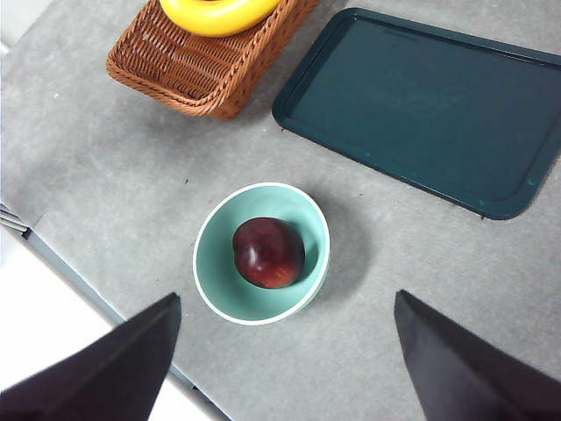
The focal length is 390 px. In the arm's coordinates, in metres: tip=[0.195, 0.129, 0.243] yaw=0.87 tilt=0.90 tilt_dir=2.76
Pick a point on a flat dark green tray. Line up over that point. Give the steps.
Flat dark green tray: pixel (420, 114)
Going straight down, the gripper lands at: (388, 368)
Offset right in the image ≈ 0.054 m
Offset up in the image ≈ 0.224 m
Image right, in the arm's axes = (cos(yaw), sin(yaw)) = (cos(0.87), sin(0.87)) = (0.645, 0.764)
Image up, in the arm's axes = (-sin(yaw), cos(yaw)) = (-0.764, 0.645)
Move = offset right × image right + offset up × image up = 0.054 × (0.645, 0.764) + 0.224 × (-0.764, 0.645) = (-0.136, 0.186) m
Goal = tip + move = (0.195, 0.129) + (-0.136, 0.186) = (0.059, 0.315) m
Distance to move = √((-0.136)² + 0.186²) = 0.230 m
Lined up already (within 0.02 m)? 0.230 ≥ 0.02, so no
